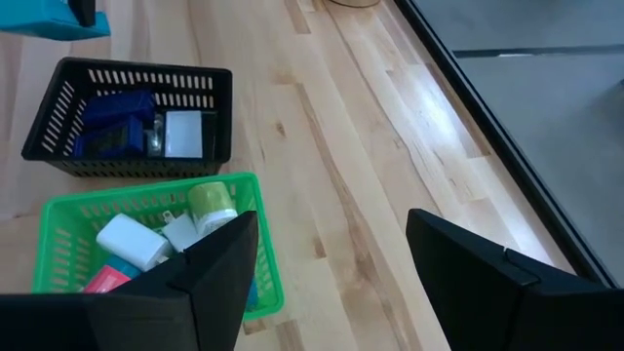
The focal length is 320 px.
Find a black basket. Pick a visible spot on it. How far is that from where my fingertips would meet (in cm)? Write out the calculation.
Where the fingertips would meet: at (341, 227), depth ≈ 10.9 cm
Black basket: at (189, 88), depth ≈ 33.4 cm
Forward = object depth - fingertip depth = 33.4 - 10.9 = 22.5 cm
Right of the fingertips ≈ -13.8 cm
Down from the fingertips ≈ -10.9 cm
Total distance = sqrt(forward^2 + right^2 + down^2) = sqrt(22.5^2 + (-13.8)^2 + (-10.9)^2) = 28.6 cm
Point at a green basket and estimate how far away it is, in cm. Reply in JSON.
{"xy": [76, 214], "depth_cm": 24.0}
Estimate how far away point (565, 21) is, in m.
2.59
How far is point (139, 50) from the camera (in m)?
0.39
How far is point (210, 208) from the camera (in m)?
0.24
